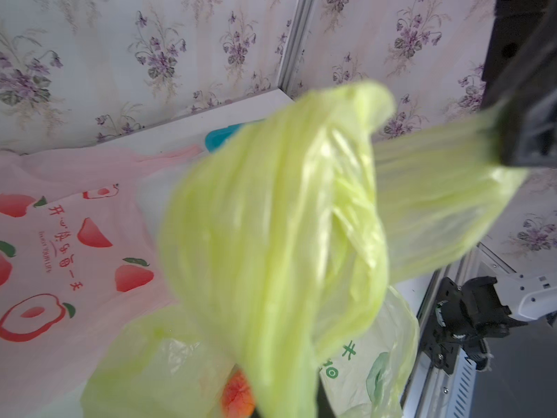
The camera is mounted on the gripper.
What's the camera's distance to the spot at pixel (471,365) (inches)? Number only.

17.8

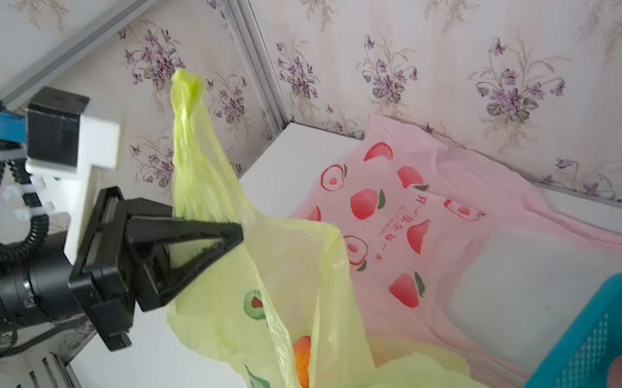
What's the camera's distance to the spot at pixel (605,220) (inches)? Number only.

21.6

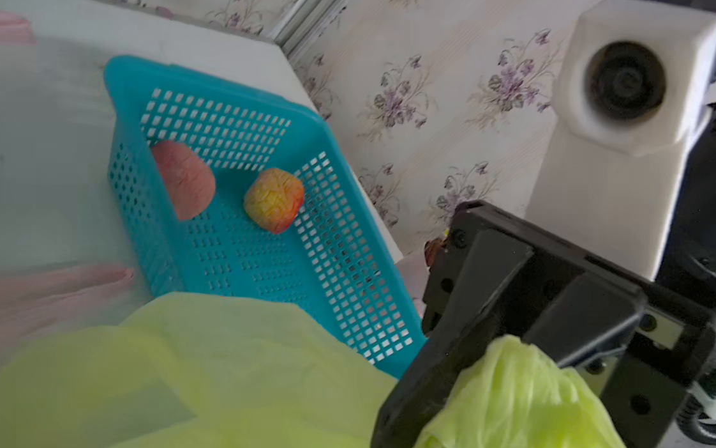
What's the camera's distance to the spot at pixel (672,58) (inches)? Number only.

4.3

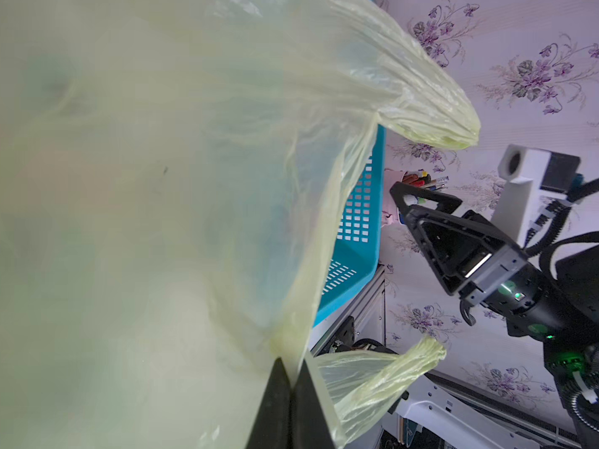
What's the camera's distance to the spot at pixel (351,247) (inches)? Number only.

18.4

